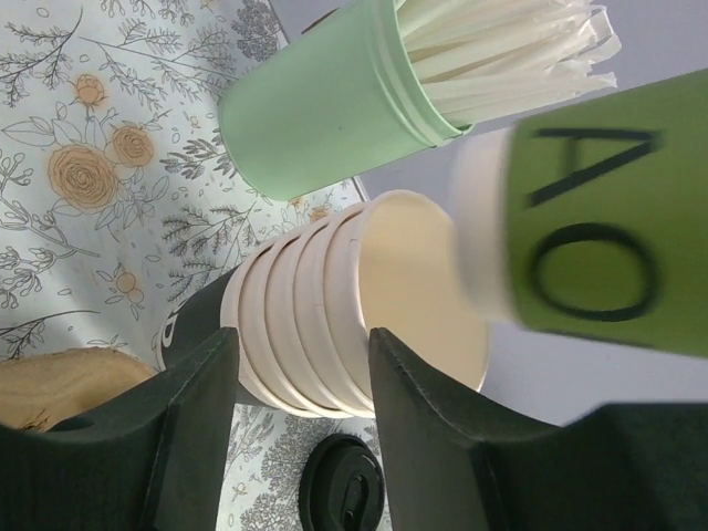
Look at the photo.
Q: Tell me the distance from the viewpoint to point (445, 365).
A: Somewhere near 20.6 centimetres.
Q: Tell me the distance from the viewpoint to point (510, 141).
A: Somewhere near 12.9 centimetres.
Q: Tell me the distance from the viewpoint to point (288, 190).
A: Somewhere near 37.0 centimetres.
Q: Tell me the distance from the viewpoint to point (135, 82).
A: Somewhere near 30.0 centimetres.
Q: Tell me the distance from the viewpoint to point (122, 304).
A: Somewhere near 26.6 centimetres.
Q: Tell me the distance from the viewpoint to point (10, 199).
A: Somewhere near 22.9 centimetres.
